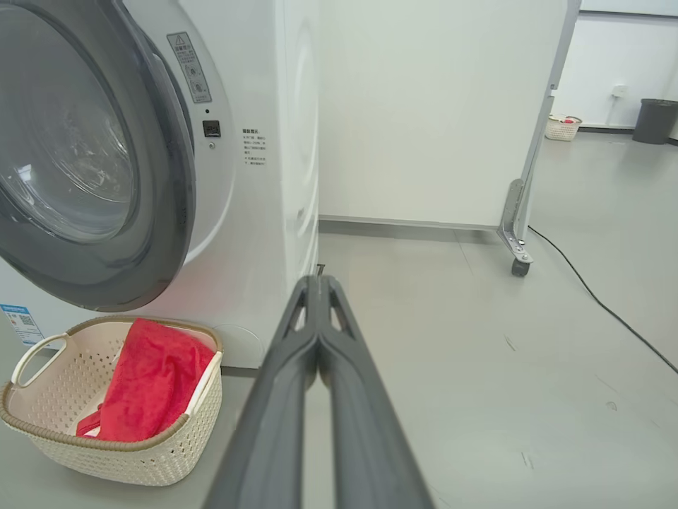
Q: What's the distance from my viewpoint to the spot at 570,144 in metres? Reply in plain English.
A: The z-distance from the camera to the spot at 570,144 is 2.587 meters.
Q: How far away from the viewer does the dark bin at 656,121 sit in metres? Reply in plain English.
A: The dark bin at 656,121 is at a depth of 2.570 meters.
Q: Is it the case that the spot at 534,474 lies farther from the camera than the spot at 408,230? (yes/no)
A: No.
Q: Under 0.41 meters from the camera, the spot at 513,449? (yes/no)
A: No.
